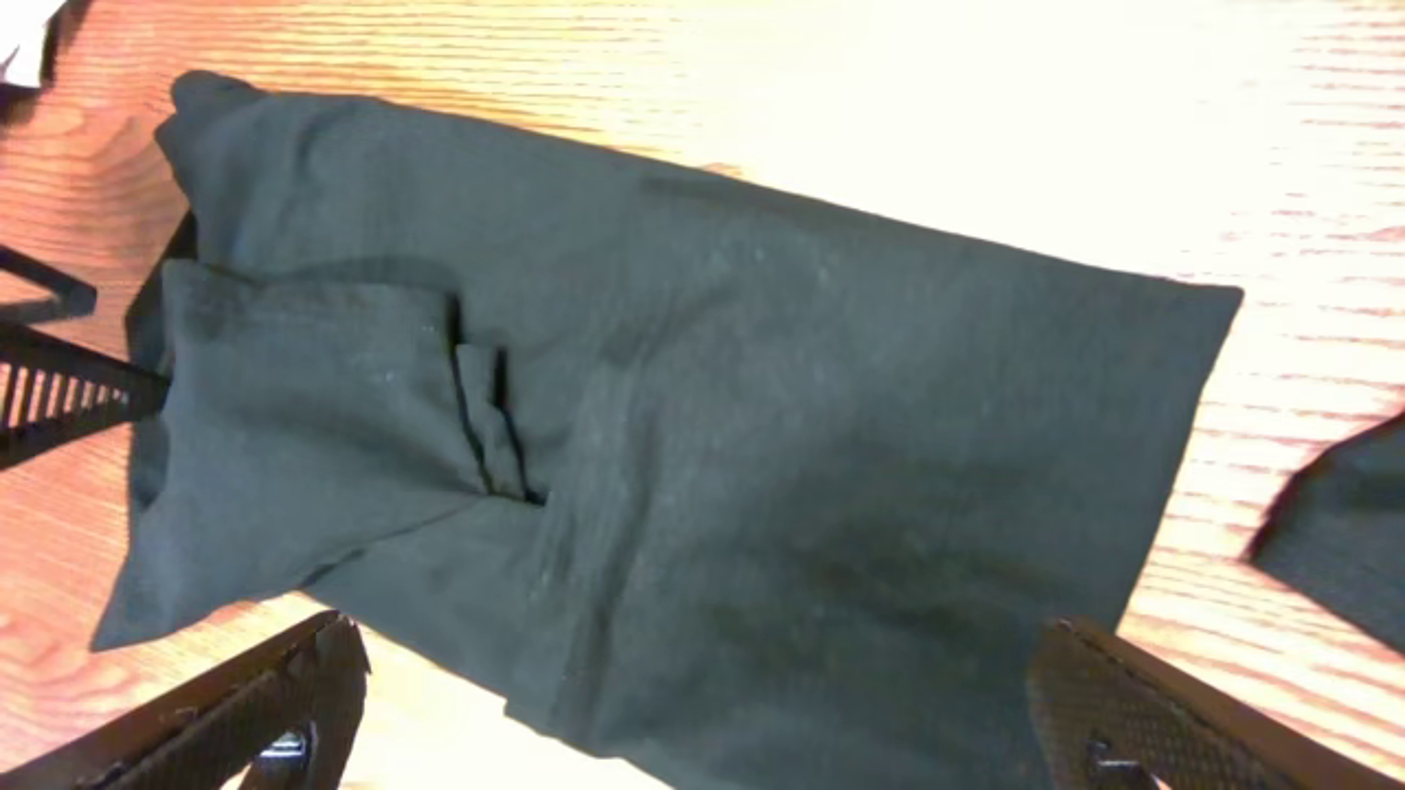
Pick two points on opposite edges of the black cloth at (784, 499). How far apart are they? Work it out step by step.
Real size: about 35.2 cm
Opposite edges: (174, 362), (1135, 578)
Apparent size = sqrt((1135 - 174)^2 + (578 - 362)^2) = 985 px
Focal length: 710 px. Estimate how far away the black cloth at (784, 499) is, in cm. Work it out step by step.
Distance from the camera = focal length * real size / apparent size = 710 * 35.2 / 985 = 25.4 cm
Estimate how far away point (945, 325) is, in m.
0.236
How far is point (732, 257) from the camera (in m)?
0.259
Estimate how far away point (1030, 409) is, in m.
0.228
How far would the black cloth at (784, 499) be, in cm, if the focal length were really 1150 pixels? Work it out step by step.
Distance from the camera = focal length * real size / apparent size = 1150 * 35.2 / 985 = 41.1 cm
